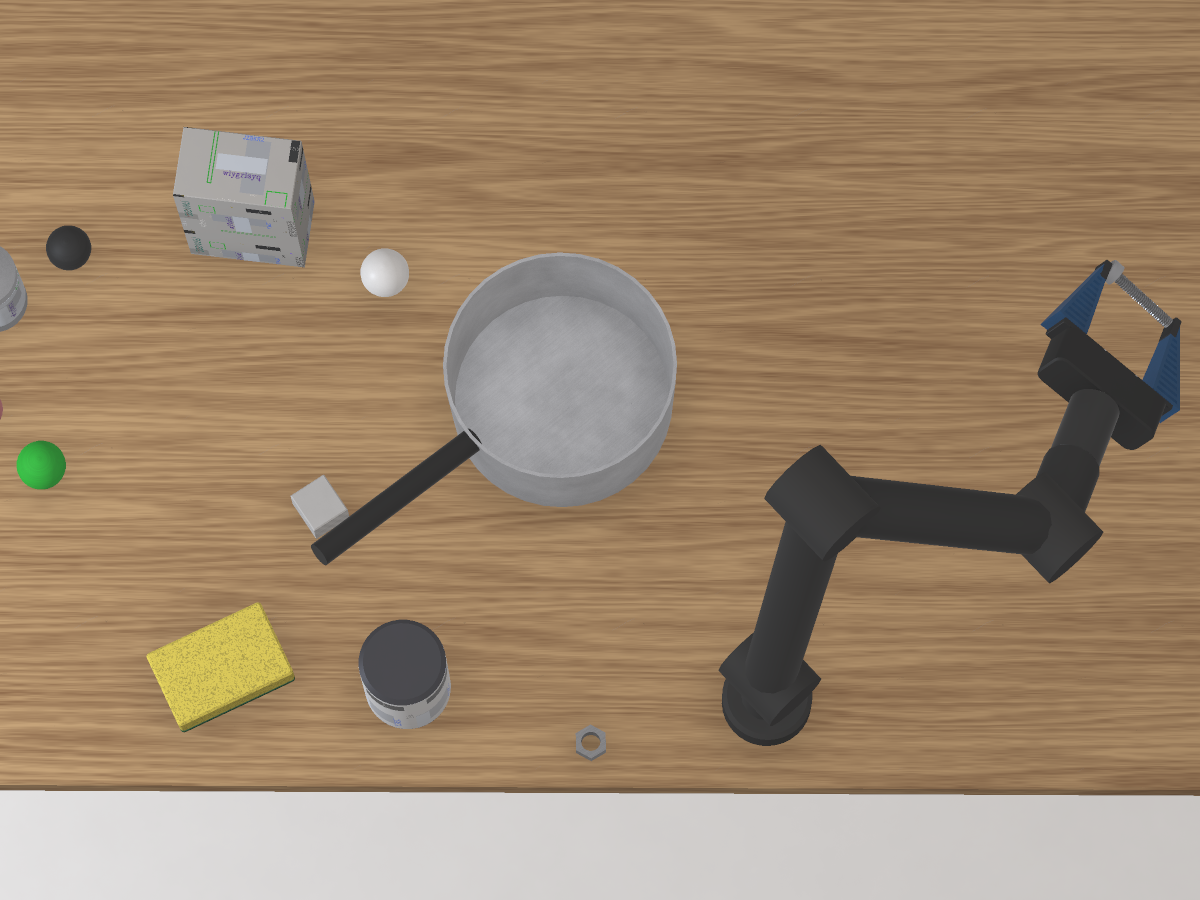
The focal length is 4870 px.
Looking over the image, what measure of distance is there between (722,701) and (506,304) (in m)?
0.402

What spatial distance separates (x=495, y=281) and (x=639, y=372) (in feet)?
0.546

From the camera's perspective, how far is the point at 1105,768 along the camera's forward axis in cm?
418.4

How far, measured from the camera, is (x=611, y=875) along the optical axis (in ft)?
15.746

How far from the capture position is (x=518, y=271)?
420.1 centimetres

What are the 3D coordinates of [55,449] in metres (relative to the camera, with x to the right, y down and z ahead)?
(-0.473, 0.000, 4.228)

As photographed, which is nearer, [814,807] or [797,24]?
[797,24]

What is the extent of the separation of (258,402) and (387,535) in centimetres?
16.6

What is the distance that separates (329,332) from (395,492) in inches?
9.07

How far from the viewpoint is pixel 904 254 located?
430.1 cm

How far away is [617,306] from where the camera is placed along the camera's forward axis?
427.5 centimetres

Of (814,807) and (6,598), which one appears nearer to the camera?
(6,598)

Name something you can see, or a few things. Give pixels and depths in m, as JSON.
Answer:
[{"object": "block", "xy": [319, 506], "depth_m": 4.216}, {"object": "ball", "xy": [384, 272], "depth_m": 4.257}]

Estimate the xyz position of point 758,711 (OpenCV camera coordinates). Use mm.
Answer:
(133, 219, 4076)

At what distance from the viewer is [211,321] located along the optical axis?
14.080ft

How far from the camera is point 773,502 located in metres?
3.604

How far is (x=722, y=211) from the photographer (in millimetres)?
4313

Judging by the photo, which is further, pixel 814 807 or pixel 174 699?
pixel 814 807
